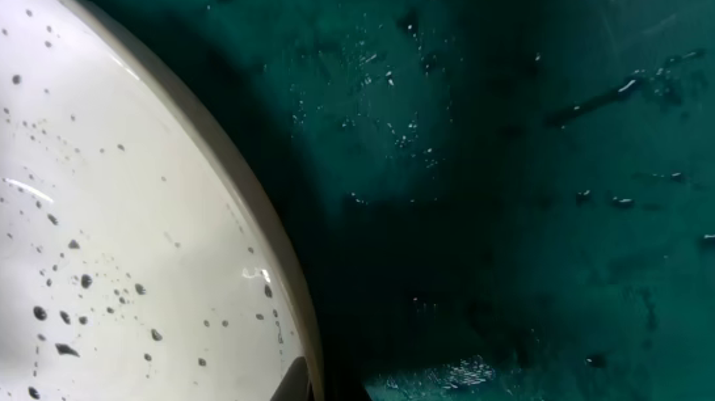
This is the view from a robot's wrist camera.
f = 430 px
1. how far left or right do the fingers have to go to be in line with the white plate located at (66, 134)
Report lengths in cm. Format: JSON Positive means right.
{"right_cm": -5.8}
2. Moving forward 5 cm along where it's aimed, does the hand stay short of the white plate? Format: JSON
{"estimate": false}
